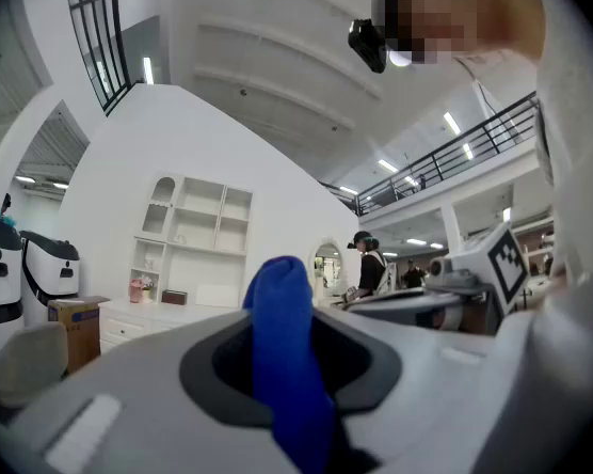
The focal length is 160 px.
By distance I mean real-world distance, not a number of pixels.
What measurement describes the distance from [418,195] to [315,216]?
269.9 cm

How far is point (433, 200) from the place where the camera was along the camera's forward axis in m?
2.789

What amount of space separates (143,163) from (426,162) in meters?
5.743

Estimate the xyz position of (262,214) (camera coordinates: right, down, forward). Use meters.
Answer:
(-0.383, -0.262, 1.789)

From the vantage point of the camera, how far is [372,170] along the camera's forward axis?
18.811 ft

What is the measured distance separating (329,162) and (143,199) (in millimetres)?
5829

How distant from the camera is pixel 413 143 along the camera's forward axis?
4264 mm

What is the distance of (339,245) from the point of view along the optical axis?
217.5 cm

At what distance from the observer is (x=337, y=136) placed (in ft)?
15.691

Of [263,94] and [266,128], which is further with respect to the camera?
[266,128]

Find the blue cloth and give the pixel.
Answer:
[288, 361]

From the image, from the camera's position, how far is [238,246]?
161.5 cm

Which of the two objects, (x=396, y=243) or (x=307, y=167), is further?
(x=307, y=167)

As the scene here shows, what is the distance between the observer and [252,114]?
13.368 ft

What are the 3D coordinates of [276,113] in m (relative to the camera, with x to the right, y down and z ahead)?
(-0.565, -3.837, 4.159)

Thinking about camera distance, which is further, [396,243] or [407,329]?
[396,243]

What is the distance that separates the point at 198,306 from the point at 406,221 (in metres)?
4.639

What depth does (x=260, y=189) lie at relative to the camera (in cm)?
183.7
